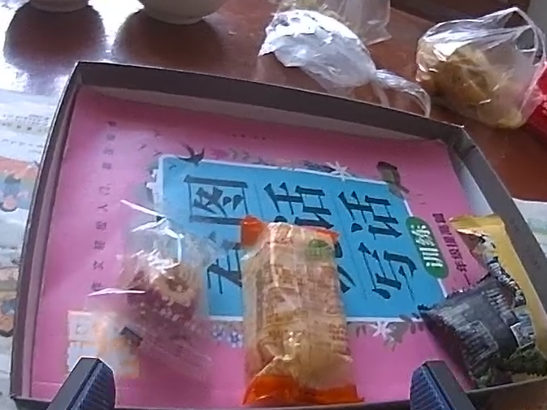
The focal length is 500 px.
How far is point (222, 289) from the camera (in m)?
0.246
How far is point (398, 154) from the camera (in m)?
0.374
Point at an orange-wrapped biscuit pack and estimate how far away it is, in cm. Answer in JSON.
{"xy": [297, 344], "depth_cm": 20.1}
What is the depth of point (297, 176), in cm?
32.2
